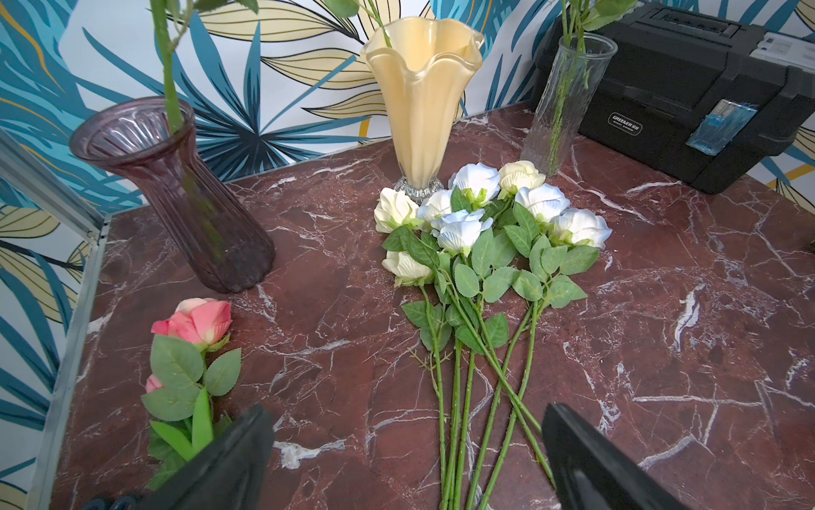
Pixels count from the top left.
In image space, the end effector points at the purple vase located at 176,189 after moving up.
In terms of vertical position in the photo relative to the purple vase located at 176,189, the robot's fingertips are further down.
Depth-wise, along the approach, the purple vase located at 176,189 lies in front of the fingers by 8.5 in.
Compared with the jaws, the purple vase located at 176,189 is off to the left.
